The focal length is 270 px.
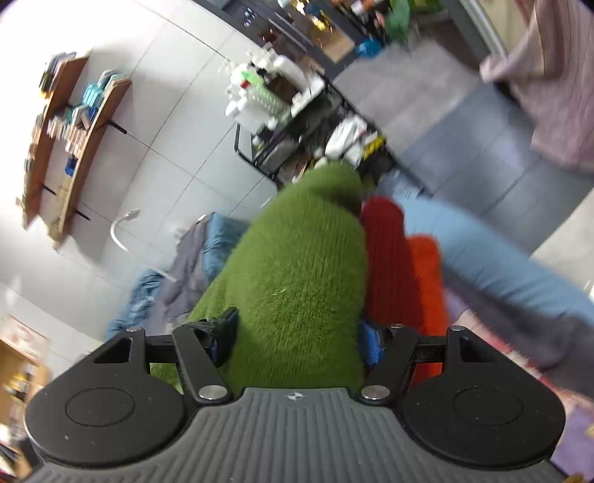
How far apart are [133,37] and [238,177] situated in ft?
2.93

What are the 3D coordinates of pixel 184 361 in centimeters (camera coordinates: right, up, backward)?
(-3.2, -3.3, -6.7)

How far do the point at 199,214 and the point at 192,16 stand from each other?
102.3 cm

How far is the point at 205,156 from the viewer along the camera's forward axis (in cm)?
125.9

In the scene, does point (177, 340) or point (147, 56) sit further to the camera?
point (147, 56)

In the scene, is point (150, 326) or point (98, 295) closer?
point (150, 326)

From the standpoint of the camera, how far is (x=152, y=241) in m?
1.51

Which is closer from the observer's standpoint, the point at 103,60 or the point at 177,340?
the point at 177,340

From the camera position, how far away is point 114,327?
55.99 inches

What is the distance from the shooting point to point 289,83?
0.70 metres

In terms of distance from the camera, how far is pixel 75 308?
1.74 meters

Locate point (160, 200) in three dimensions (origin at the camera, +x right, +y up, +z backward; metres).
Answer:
(-0.747, 0.225, -1.362)

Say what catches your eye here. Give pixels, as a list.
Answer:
- light blue pillow (490, 256)
- black wire rack (297, 123)
- green garment (297, 268)
- folded red garment (386, 260)

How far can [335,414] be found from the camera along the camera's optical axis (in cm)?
4.9

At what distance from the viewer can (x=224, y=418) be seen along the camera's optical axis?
0.05 metres

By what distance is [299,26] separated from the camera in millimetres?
2393

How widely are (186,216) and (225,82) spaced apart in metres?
0.75

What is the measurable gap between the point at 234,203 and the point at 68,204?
3.119ft
